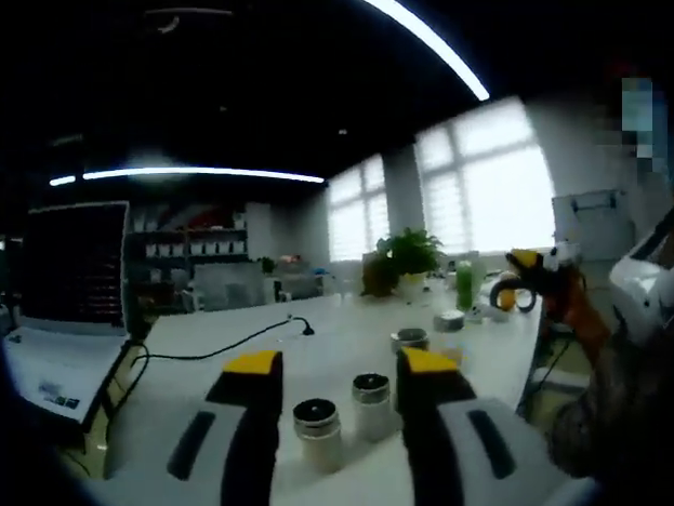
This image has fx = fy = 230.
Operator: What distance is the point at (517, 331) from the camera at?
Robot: 0.43 metres
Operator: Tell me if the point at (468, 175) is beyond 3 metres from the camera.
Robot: nope
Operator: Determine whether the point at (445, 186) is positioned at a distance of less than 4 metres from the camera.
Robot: yep
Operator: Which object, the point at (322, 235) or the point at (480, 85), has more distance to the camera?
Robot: the point at (322, 235)
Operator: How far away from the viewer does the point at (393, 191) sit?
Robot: 3.30 metres
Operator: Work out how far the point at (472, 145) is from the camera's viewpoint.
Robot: 2.15 metres
